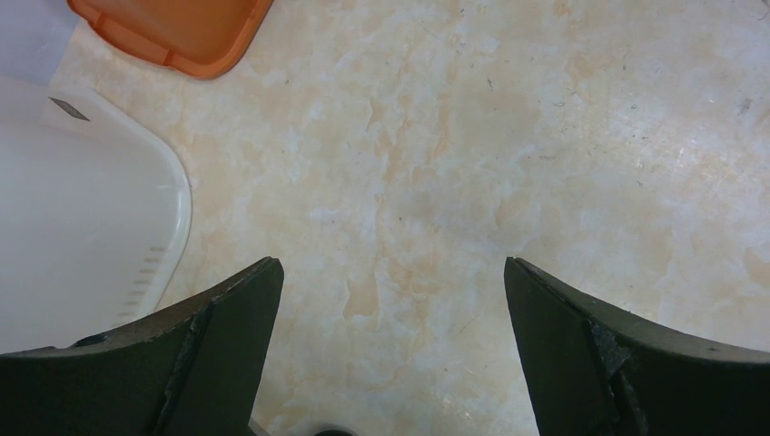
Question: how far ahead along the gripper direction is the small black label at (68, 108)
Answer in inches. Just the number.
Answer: 9.1

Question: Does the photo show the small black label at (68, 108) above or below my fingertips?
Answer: above

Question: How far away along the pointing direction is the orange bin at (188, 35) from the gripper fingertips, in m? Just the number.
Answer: 0.264

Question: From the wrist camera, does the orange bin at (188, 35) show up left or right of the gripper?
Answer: left

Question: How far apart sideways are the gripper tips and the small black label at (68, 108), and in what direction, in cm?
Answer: left: 30.2

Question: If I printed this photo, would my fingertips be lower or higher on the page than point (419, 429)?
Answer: higher

